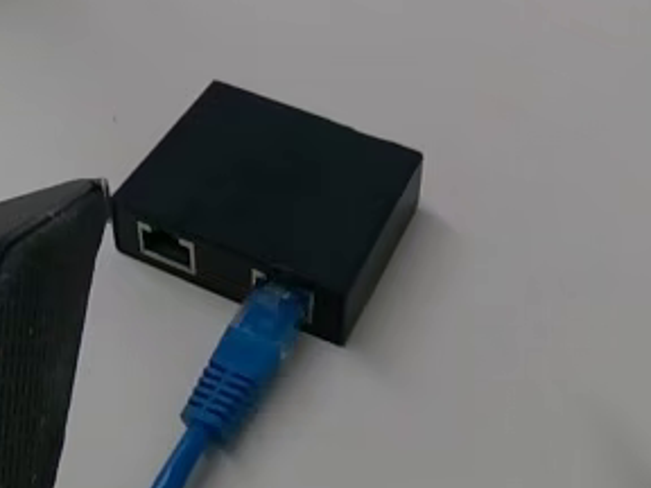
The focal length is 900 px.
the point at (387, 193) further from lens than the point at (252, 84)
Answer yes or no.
No

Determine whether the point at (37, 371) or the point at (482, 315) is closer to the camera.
point at (37, 371)

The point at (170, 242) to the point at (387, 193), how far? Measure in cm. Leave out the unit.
4.5

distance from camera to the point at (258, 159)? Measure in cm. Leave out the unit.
18.8

